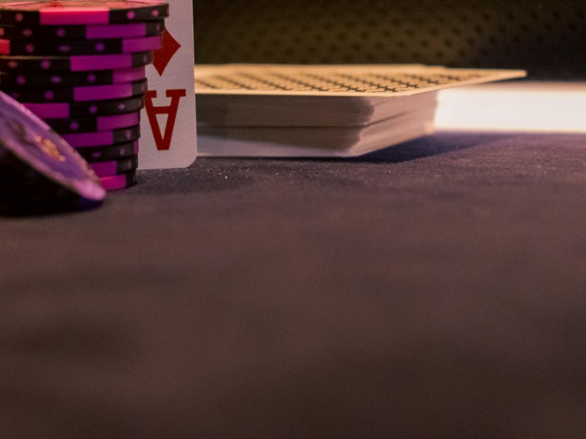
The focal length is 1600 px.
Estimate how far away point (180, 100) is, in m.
0.378
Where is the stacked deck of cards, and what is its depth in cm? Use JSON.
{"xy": [322, 107], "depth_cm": 38.2}
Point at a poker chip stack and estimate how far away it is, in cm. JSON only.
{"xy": [77, 71], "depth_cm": 35.0}
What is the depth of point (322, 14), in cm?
50.2
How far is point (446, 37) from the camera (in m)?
0.489
